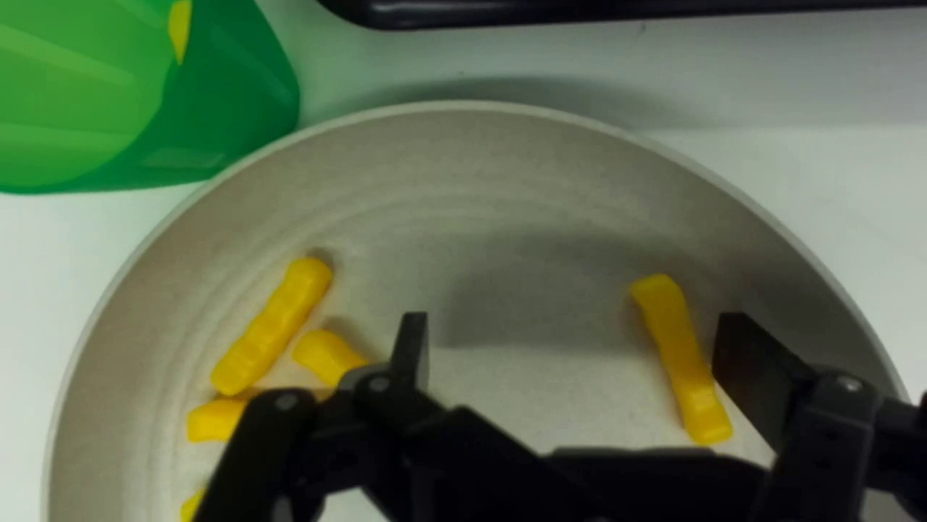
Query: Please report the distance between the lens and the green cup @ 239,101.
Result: Approx. 135 millimetres
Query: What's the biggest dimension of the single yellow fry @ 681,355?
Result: Approx. 56 millimetres
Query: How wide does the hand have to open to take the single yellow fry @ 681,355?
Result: Approx. 12 millimetres
